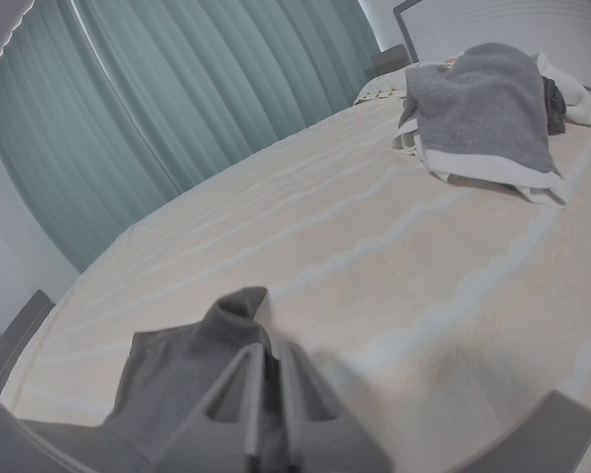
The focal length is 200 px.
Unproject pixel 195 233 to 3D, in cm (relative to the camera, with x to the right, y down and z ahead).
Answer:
(-18.7, -0.6, 35.3)

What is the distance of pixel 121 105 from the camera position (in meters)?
0.91

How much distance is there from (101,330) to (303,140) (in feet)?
2.46

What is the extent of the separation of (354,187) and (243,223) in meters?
0.16

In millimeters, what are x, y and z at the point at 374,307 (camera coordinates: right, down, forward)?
(48, 42, 116)

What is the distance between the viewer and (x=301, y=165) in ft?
1.36

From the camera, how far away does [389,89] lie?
69.6 centimetres

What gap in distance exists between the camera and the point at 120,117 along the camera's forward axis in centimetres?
95.1

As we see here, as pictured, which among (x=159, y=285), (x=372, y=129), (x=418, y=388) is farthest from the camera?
(x=372, y=129)

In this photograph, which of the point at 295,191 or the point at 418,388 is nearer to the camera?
the point at 418,388

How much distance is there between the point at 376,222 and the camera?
0.18 m

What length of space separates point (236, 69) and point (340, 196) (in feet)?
4.26

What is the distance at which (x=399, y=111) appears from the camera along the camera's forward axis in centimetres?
48.2

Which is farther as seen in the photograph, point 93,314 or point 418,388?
point 93,314

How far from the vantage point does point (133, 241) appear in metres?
0.62

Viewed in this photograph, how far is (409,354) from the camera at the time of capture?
87 mm

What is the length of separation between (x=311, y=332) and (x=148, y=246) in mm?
509

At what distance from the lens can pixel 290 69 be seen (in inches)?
41.92

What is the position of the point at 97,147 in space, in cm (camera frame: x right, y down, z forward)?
(-143.7, -68.3, 99.3)

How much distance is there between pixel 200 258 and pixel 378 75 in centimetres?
157.8

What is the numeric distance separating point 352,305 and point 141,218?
1.77m

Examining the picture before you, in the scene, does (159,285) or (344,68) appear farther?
(344,68)

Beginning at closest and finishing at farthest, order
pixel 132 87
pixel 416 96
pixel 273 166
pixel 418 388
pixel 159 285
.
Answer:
pixel 418 388 → pixel 416 96 → pixel 159 285 → pixel 273 166 → pixel 132 87
